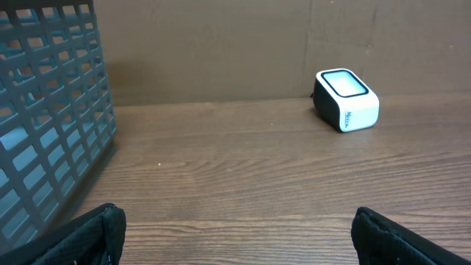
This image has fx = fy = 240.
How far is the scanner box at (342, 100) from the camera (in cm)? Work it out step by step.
True span ≈ 14.9 cm
Endpoints: (316, 75), (371, 127)
Span in pixels = √((371 − 316)² + (127 − 75)²) = 76 px
Distance = focal length × true span / span in pixels = 240 × 14.9 / 76 = 47.1 cm
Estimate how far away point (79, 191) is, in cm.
33.3
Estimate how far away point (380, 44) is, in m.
0.55
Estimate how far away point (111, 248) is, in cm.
9.0
